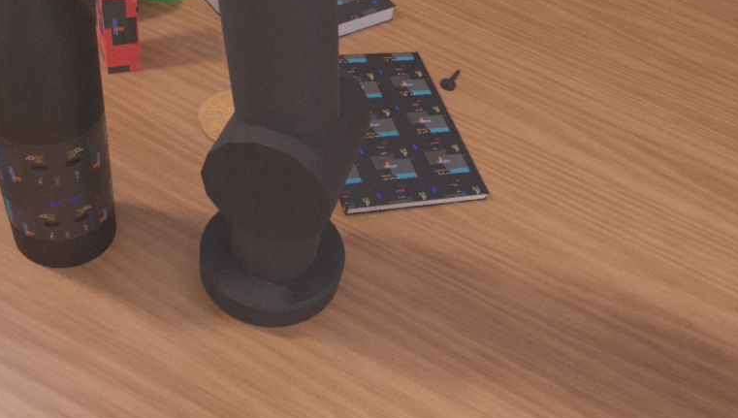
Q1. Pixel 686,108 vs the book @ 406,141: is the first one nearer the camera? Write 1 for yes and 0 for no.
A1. 0

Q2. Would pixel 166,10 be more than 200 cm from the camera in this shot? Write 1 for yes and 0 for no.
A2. 0

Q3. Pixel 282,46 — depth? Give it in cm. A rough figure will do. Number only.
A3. 45

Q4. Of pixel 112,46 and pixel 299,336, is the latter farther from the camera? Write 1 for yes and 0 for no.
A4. 0

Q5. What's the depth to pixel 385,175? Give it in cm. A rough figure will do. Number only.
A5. 78

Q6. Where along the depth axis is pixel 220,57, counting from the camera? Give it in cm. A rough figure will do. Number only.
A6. 87

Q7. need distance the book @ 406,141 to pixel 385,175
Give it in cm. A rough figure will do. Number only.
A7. 6

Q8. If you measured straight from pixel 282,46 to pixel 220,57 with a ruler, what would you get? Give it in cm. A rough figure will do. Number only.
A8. 43

